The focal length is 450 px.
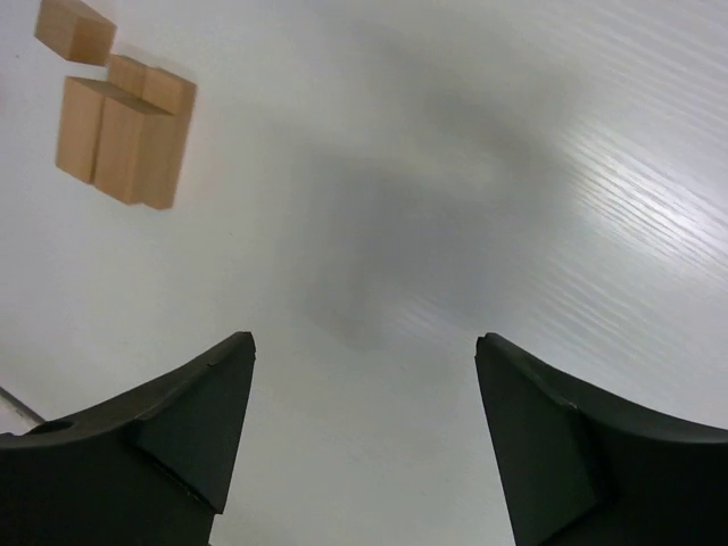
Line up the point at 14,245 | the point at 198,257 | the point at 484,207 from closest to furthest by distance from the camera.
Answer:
the point at 484,207 < the point at 198,257 < the point at 14,245

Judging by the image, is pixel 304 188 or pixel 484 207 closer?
pixel 484 207

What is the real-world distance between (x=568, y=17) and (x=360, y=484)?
11.01 inches

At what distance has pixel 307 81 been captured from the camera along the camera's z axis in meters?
0.226

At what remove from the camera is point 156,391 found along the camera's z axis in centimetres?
9.4

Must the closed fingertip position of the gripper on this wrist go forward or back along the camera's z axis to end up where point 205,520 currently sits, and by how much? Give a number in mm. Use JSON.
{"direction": "back", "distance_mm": 43}

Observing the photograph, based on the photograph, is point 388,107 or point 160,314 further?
point 160,314

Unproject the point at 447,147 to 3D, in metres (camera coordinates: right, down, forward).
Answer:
(0.036, -0.063, 0.215)

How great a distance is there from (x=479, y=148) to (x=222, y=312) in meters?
0.184

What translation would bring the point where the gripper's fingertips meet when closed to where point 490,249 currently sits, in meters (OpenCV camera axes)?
(0.062, -0.036, 0.073)

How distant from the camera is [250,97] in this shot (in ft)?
0.782

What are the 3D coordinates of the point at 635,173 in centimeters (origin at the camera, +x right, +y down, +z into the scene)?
(11.5, -4.6, 19.4)

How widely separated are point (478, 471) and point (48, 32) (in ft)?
1.115

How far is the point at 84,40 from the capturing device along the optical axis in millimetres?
241

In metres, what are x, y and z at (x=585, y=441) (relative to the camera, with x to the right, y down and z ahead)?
(0.036, 0.028, 0.076)

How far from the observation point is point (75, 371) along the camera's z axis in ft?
1.135

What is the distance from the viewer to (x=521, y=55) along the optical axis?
0.195 m

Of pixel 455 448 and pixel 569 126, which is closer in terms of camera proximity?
pixel 569 126

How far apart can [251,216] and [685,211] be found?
0.708 ft

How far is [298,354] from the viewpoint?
27.6 centimetres

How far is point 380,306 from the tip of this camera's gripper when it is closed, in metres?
0.101

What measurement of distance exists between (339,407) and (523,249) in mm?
146

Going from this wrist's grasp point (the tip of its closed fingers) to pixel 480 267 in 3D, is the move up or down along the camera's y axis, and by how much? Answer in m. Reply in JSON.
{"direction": "up", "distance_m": 0.027}

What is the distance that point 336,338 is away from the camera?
26.4 centimetres

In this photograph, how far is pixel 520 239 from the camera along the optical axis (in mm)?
217

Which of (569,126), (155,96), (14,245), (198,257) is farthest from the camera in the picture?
(14,245)

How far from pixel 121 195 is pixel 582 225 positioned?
9.23 inches
